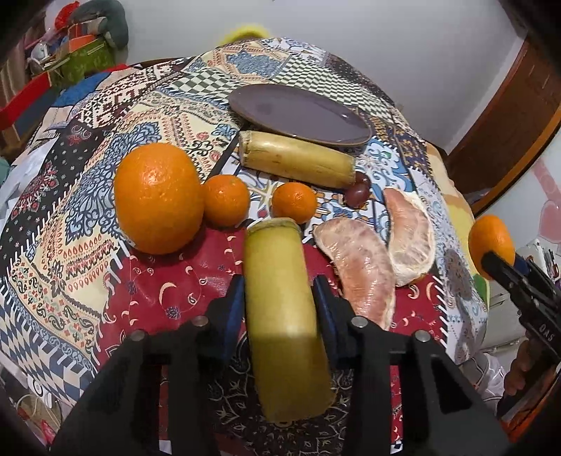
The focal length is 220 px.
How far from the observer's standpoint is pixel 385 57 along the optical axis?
3.394 feet

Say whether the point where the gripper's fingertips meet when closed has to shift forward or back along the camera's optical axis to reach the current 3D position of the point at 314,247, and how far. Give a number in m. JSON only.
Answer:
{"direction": "forward", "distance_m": 0.023}

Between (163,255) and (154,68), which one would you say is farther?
(154,68)

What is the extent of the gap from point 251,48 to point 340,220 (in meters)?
0.497

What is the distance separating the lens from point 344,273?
0.135 metres

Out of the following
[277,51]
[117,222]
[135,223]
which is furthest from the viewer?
[277,51]

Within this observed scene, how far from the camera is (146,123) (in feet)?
0.559

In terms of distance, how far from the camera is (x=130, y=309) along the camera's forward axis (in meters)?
0.096

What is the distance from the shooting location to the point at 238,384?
0.088 metres

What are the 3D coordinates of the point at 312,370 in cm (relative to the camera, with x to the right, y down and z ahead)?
(1.4, 6.3, 7.8)

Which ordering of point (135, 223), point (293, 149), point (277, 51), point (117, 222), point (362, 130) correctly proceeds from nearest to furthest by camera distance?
point (135, 223)
point (117, 222)
point (293, 149)
point (362, 130)
point (277, 51)

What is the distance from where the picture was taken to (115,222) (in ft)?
0.386

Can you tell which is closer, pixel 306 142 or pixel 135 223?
pixel 135 223

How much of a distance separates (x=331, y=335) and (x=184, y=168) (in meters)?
0.104

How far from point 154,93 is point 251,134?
17.1 cm

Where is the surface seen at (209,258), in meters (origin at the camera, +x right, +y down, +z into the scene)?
(-0.045, 0.020, 0.131)

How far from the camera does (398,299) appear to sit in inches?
5.53

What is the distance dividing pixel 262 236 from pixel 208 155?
10.8 centimetres

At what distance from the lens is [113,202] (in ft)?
0.402

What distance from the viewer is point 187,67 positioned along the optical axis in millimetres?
303

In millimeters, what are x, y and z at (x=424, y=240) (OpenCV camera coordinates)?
(126, 12, 159)

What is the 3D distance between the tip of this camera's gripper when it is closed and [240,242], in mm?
39

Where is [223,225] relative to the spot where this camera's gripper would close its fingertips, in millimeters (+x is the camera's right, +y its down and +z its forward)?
(-39, -35, 12)

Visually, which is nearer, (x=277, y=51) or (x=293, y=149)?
(x=293, y=149)

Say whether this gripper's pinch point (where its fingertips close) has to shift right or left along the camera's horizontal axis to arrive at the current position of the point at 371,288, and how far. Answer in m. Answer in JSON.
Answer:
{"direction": "right", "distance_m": 0.057}

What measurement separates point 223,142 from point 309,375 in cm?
20.0

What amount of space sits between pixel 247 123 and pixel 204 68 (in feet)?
0.796
